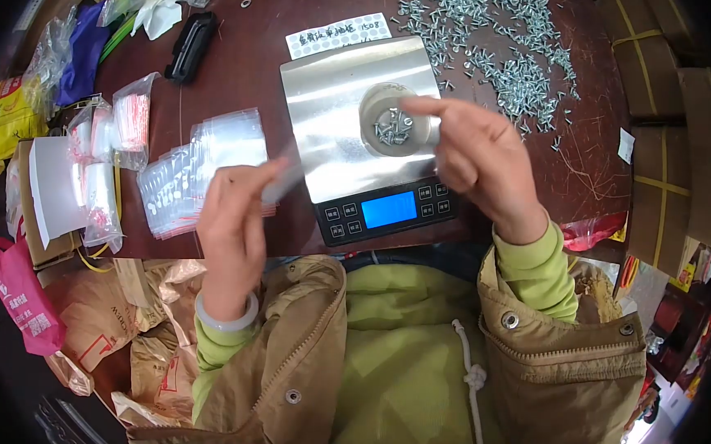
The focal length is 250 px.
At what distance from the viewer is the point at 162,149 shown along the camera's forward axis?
284 mm

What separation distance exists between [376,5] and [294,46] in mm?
121

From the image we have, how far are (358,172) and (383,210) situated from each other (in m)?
0.05

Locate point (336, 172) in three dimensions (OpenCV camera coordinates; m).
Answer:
(-0.020, -0.051, 0.255)

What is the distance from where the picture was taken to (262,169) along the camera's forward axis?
173mm

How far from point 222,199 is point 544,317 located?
0.26m

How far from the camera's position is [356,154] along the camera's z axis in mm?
250

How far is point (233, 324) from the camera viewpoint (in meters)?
0.22

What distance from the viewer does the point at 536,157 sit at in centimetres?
27.6

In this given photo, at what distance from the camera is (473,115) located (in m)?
0.14

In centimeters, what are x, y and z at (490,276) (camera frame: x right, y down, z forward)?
(13.0, 5.4, 21.6)

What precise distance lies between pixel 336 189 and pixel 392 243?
0.325 feet

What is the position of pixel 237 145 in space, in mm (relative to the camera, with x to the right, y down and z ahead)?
(-141, -91, 269)

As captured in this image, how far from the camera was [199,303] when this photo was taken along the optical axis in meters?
0.21

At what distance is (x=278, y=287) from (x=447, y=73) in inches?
15.40

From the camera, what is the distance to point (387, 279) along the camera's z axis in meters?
0.31

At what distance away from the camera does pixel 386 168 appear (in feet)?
0.84
